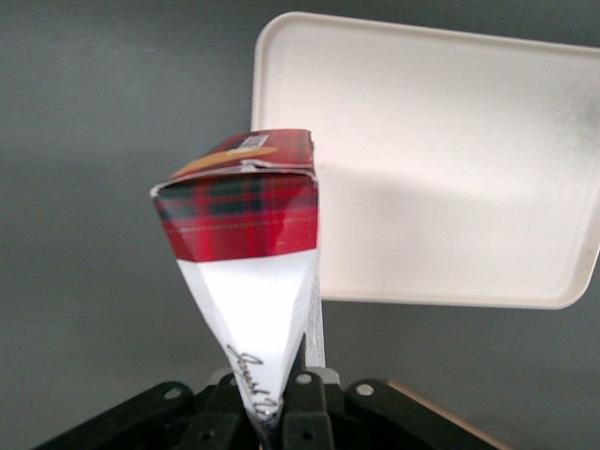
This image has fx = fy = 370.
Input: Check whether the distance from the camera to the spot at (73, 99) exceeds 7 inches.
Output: Yep.
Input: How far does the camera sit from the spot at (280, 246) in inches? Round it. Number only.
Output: 4
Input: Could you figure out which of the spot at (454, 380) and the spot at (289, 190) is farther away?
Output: spot at (454, 380)
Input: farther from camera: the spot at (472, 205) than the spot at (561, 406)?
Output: Nope.
